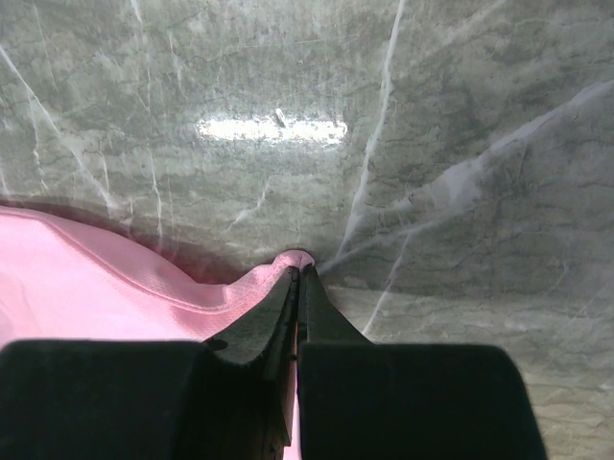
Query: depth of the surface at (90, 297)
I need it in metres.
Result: About 0.199m from the camera.
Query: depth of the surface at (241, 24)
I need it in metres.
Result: About 0.101m from the camera.
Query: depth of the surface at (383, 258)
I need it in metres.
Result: About 0.134m from the camera.
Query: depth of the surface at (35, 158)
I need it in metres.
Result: About 0.161m from the camera.
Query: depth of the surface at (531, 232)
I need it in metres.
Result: About 0.110m from the camera.
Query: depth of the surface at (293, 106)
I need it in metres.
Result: About 0.110m from the camera.
